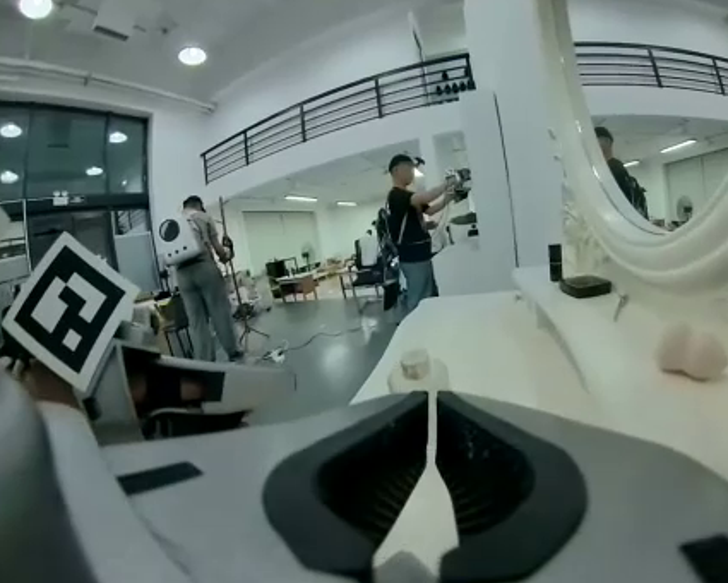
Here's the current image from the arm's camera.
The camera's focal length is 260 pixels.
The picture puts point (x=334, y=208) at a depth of 5.36 m.
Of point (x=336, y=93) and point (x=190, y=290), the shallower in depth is point (x=190, y=290).
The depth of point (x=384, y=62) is 3.21 m.
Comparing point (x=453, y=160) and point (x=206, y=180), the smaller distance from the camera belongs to point (x=453, y=160).
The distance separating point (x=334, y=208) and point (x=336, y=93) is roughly 2.28 m.
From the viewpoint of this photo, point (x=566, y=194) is 0.39 m away.
